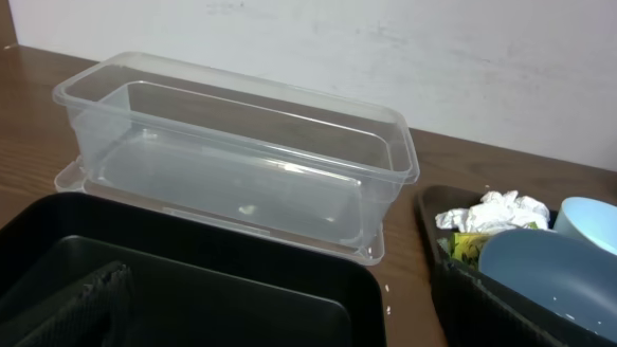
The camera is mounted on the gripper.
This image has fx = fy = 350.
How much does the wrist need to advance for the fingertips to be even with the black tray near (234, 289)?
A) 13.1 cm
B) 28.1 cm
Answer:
A
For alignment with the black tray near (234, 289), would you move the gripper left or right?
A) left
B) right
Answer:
A
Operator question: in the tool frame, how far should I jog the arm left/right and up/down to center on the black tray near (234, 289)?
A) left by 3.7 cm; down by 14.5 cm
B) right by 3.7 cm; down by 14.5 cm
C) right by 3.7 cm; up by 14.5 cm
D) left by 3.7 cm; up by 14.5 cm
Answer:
A
